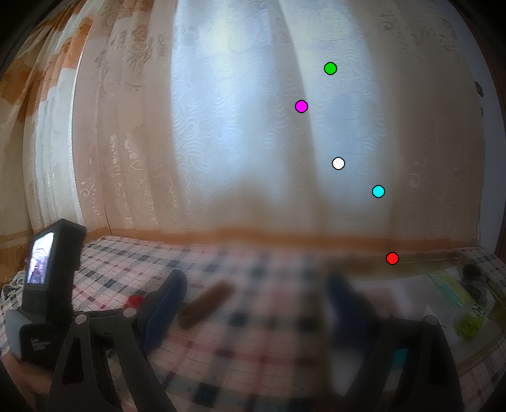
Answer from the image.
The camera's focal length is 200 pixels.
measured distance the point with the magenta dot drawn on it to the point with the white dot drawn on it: 5 in
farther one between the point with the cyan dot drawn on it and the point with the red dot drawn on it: the point with the cyan dot drawn on it
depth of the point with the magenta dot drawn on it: 11 in
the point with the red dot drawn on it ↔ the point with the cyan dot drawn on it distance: 5 in
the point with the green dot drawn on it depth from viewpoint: 10 in
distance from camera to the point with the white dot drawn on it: 12 in
